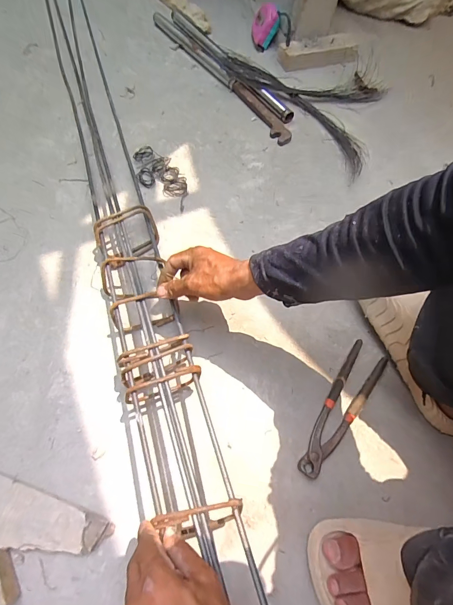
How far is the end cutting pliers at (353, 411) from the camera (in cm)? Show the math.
Opposite edges: (383, 356), (316, 478)
True size parallel to the image plane: about 21.0 cm
Apparent size = sqrt((383 - 316)^2 + (478 - 356)^2) = 139 px
Focal length: about 350 px
Depth = focal length * true size / apparent size = 350 * 21.0 / 139 = 52.9 cm
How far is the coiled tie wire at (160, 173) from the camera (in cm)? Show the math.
Opposite edges: (133, 157), (187, 191)
True size parallel to the image plane: about 12.8 cm
Apparent size = sqrt((187 - 133)^2 + (191 - 157)^2) = 64 px
Depth = focal length * true size / apparent size = 350 * 12.8 / 64 = 70.0 cm
